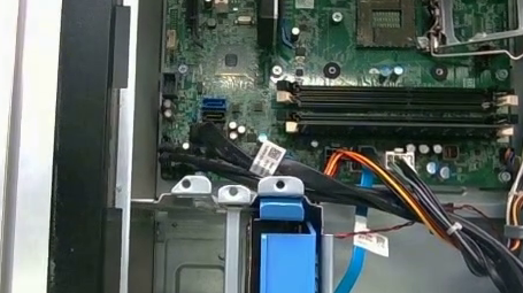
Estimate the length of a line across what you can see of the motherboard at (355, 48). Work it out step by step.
Physical size ≈ 22.4 cm
Edges: (163, 48), (490, 48)
Apparent size = 490 - 163 = 327 px
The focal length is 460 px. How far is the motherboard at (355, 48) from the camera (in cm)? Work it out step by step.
Depth = focal length × physical size / apparent size = 460 × 22.4 / 327 = 31.5 cm
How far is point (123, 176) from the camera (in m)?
0.167
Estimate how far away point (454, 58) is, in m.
0.317
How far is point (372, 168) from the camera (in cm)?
27.1
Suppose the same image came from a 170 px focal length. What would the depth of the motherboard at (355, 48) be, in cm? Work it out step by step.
Depth = focal length × physical size / apparent size = 170 × 22.4 / 327 = 11.6 cm
